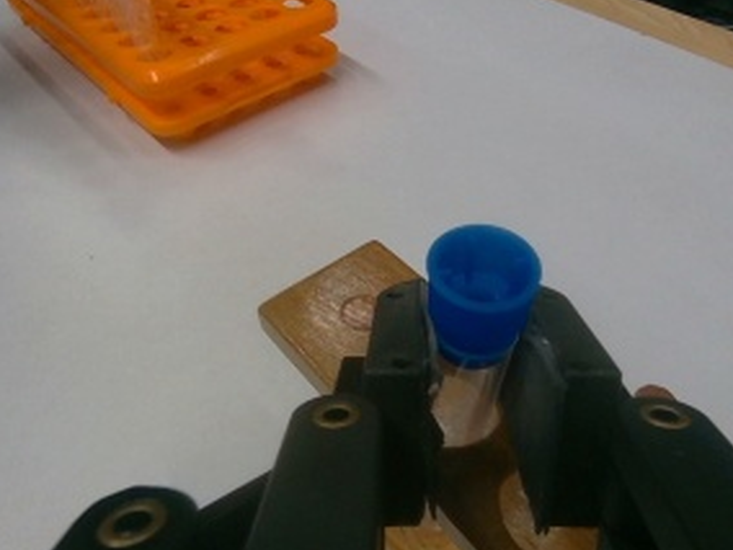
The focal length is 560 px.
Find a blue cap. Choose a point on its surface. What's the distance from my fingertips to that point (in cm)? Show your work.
Where the fingertips would meet: at (456, 331), depth: about 11.2 cm
Blue cap: at (483, 262), depth: about 8.2 cm
Ahead = object depth - fingertip depth = 8.2 - 11.2 = -3.0 cm
Right of the fingertips: about 0.2 cm
Down from the fingertips: about -1.2 cm
Total distance = sqrt(ahead^2 + right^2 + down^2) = sqrt((-3.0)^2 + 0.2^2 + (-1.2)^2) = 3.2 cm
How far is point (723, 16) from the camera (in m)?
1.76
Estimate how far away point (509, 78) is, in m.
0.36
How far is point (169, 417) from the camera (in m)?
0.21
